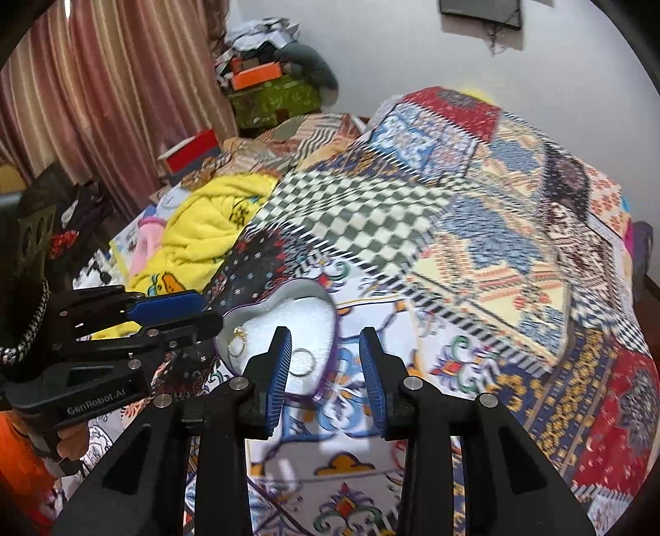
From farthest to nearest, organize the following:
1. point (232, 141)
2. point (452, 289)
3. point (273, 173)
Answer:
1. point (232, 141)
2. point (273, 173)
3. point (452, 289)

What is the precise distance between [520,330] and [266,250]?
0.259 meters

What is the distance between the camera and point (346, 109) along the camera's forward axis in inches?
55.87

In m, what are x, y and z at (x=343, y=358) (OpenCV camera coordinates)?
(0.017, 0.068, 0.194)

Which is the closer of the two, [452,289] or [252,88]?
[452,289]

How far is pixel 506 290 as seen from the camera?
0.591 ft

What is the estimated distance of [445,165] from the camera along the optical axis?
43.9 centimetres

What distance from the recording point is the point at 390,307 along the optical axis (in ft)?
0.694

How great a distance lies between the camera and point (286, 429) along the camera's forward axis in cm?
15.6

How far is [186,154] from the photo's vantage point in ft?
3.007

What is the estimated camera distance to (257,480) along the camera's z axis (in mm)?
131

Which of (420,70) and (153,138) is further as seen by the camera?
(153,138)

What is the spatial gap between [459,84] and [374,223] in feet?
4.132

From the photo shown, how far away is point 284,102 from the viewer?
4.056ft

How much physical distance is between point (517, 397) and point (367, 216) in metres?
0.224

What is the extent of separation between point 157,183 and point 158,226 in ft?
3.576

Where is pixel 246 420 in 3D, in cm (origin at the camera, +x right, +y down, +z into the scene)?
(-2.3, 4.5, 6.6)

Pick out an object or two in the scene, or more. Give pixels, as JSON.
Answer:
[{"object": "gold ring", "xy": [238, 342]}, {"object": "silver ring", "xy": [303, 363]}, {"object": "curtain", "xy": [103, 102]}]
